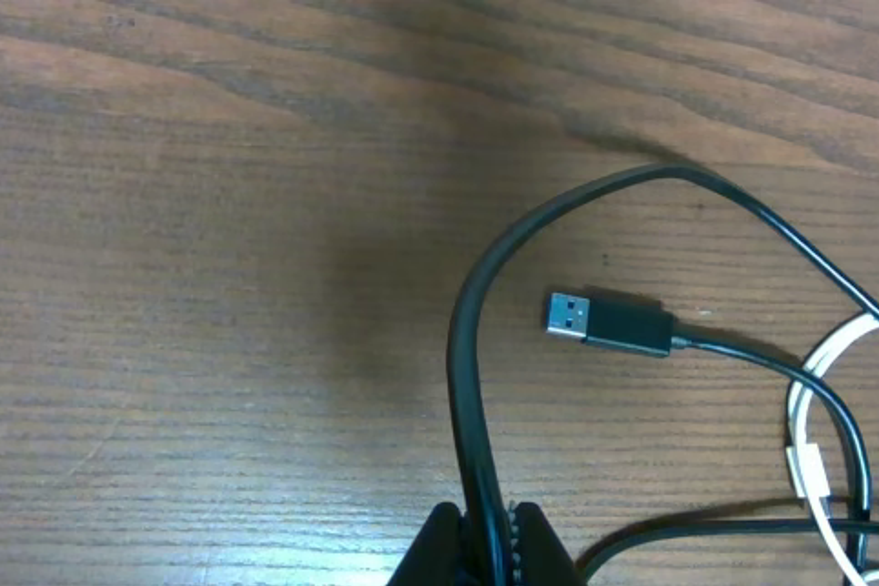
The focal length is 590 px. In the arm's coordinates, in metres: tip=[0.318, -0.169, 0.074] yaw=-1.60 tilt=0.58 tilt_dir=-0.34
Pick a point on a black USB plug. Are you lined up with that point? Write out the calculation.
Black USB plug: pixel (599, 321)
Going straight down, the gripper lands at: (429, 466)
Error right in the image: about 0.051 m
Error up in the image: about 0.045 m
Image right, in the arm's axes = (cos(yaw), sin(yaw)) = (cos(-1.60), sin(-1.60)) = (-0.029, -1.000)
Image up, in the arm's axes = (-sin(yaw), cos(yaw)) = (1.000, -0.029)
Move = error right * image right + error up * image up = 0.051 * (-0.029, -1.000) + 0.045 * (1.000, -0.029) = (0.044, -0.052) m
Goal = tip + move = (0.318, -0.169) + (0.044, -0.052) = (0.362, -0.221) m
Length of the move = sqrt(0.044^2 + (-0.052)^2) = 0.068 m
Lined up (within 0.02 m)? 0.068 >= 0.02, so no
